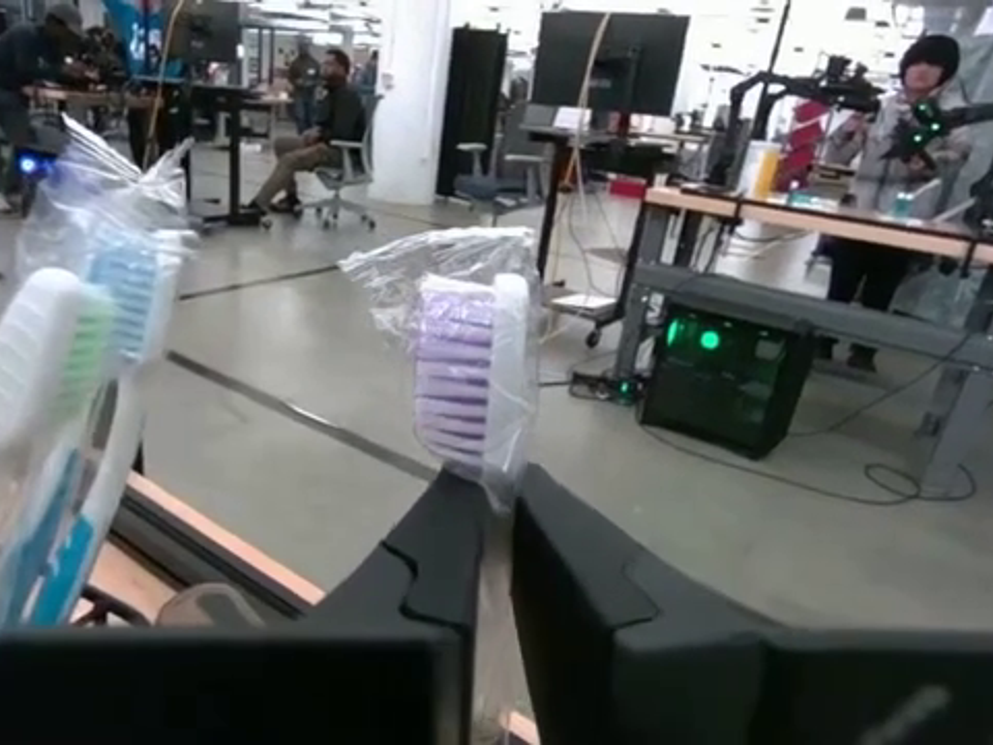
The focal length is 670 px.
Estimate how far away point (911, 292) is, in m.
2.916
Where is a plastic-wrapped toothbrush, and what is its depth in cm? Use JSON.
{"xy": [135, 272], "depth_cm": 11.9}
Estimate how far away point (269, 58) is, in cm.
526.8
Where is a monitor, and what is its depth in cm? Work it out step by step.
Location: (205, 38)
Opposite edges: (164, 34), (241, 34)
Size in the image = 241 - 164 = 77 px
Physical size ≈ 47.4 cm
Depth = focal length × physical size / size in the image = 670 × 47.4 / 77 = 412.4 cm
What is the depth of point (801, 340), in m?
2.395
